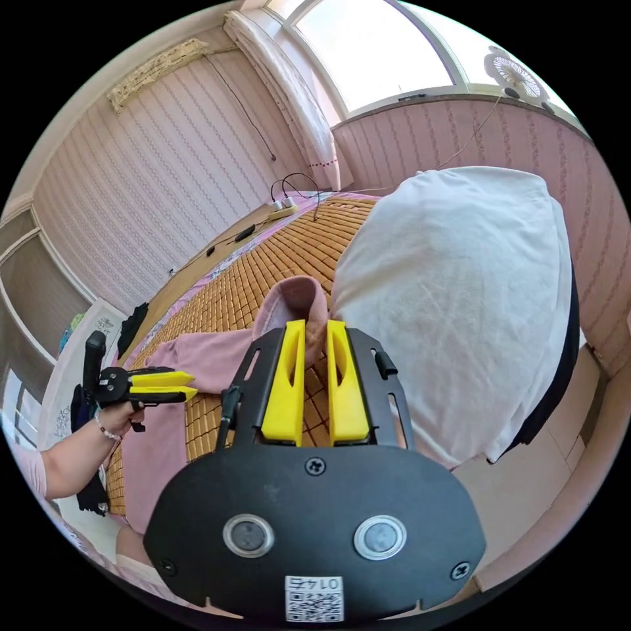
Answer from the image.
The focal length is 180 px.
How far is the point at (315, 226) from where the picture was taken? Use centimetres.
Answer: 75.8
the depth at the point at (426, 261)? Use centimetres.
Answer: 14.6
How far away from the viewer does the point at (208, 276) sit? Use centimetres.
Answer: 100.6
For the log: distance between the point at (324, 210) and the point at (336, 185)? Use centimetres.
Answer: 105.1
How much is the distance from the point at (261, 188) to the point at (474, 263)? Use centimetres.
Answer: 232.5
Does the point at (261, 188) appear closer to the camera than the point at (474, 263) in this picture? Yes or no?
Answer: No.
